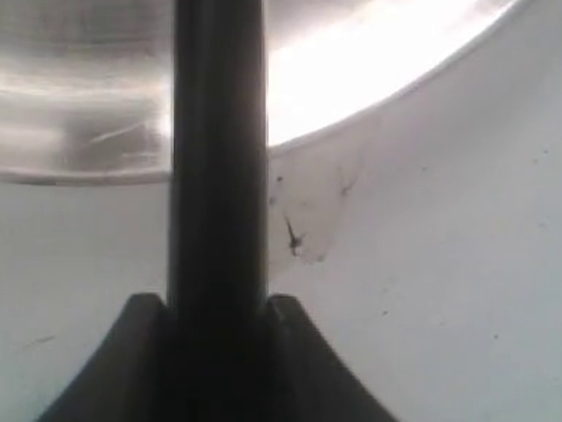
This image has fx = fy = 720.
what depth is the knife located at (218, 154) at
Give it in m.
0.111 metres or so.
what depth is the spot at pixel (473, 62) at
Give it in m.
I'd say 0.168 metres.
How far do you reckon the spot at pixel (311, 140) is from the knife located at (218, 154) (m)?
They're about 0.058 metres apart.
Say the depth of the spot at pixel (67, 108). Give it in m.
Its depth is about 0.156 metres.
